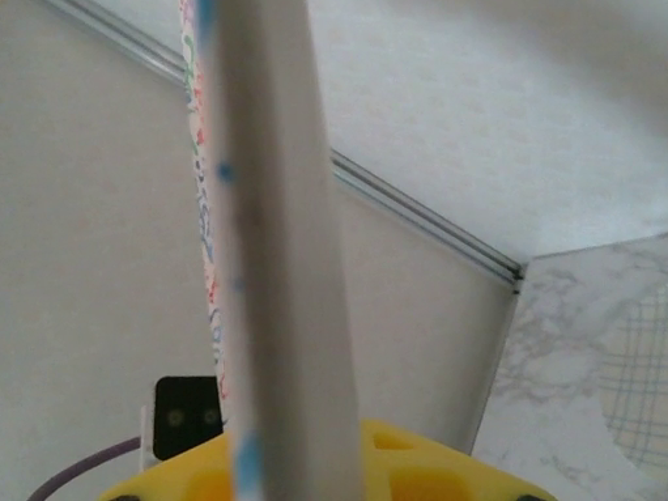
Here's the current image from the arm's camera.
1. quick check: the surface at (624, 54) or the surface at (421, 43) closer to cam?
surface at (624, 54)
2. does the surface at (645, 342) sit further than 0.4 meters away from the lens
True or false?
true
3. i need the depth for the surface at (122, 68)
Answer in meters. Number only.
0.769
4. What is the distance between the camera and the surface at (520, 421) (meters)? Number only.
0.764
